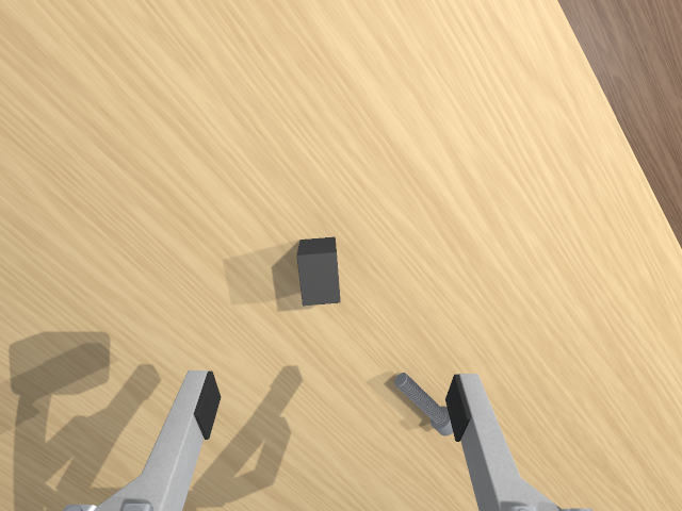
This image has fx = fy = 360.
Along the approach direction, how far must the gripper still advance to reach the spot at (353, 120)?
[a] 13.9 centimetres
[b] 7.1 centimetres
a
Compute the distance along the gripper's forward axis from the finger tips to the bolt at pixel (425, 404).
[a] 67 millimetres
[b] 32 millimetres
a
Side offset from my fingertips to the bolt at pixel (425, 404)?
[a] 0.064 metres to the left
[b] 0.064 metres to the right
b
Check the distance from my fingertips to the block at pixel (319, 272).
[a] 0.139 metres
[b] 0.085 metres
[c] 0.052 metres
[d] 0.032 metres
b
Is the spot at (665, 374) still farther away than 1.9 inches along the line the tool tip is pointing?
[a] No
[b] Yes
b
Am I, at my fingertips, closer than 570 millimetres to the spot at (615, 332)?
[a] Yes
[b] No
a
